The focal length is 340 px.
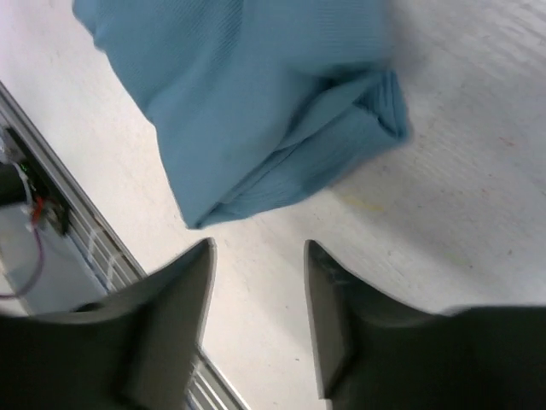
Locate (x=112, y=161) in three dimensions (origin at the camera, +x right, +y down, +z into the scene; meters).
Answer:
(-0.165, -0.050, 0.341)

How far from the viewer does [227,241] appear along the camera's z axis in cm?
26.0

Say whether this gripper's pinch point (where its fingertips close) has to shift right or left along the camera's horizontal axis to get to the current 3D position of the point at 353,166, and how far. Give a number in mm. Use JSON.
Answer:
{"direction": "right", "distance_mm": 49}

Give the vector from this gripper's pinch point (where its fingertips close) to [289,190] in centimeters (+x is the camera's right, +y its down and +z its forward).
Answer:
(1.5, -2.7, 3.7)

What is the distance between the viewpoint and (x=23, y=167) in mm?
488

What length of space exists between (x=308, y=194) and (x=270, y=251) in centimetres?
6.4

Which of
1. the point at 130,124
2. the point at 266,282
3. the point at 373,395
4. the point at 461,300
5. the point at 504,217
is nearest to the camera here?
the point at 373,395

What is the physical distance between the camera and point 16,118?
489 mm

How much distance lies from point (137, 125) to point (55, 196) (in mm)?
256

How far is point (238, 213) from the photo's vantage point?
0.711 feet

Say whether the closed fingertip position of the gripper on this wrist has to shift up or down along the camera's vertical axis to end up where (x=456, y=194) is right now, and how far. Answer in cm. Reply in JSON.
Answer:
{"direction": "up", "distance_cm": 2.4}

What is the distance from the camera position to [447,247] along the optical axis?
15.8 cm

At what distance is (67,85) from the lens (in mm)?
355

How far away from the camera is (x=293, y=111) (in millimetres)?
163

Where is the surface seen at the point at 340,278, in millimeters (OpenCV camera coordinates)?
(20, 20, 98)

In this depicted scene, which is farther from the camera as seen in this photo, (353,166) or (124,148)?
(124,148)

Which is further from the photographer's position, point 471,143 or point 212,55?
point 212,55

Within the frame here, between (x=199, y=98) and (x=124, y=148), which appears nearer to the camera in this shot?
(x=199, y=98)

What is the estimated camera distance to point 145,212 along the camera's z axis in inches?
12.85

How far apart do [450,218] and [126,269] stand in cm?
36.3

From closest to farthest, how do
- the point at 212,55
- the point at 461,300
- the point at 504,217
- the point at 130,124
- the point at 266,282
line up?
the point at 504,217 → the point at 461,300 → the point at 212,55 → the point at 266,282 → the point at 130,124

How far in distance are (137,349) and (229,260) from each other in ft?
0.653

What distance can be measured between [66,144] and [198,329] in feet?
1.255

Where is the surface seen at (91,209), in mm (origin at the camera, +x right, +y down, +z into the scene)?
(-227, 0, 415)

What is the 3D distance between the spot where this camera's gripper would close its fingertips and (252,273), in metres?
0.107

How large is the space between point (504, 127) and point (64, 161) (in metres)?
0.460

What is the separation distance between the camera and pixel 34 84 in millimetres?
412
